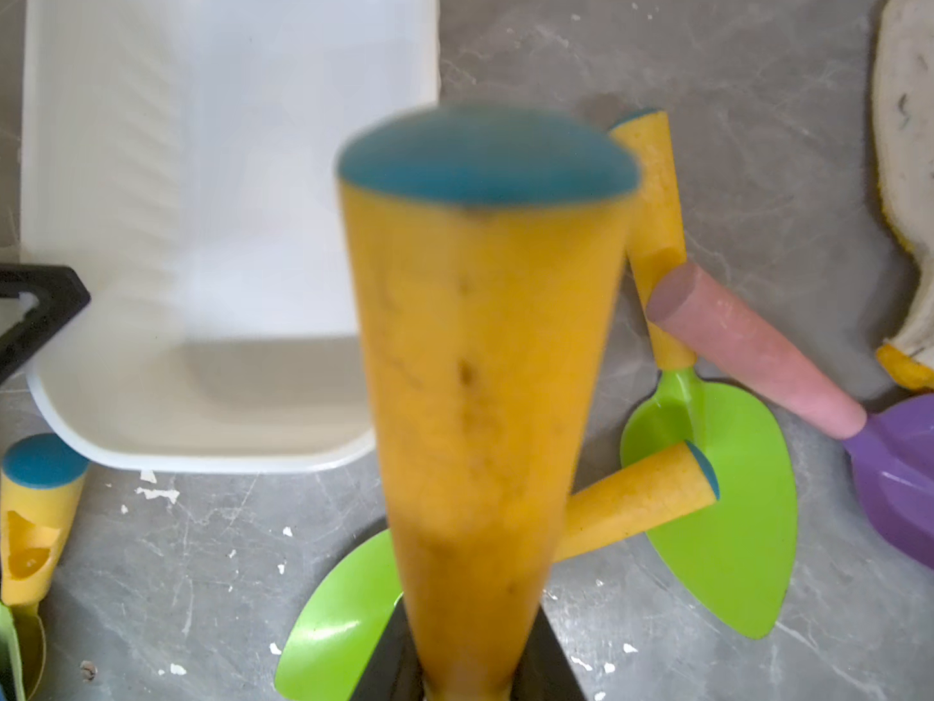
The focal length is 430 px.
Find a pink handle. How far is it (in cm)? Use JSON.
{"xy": [697, 310], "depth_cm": 16.4}
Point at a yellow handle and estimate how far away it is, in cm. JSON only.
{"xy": [42, 468], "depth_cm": 16.8}
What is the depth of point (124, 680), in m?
0.229
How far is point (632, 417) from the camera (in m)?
0.207
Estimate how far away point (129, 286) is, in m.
0.199
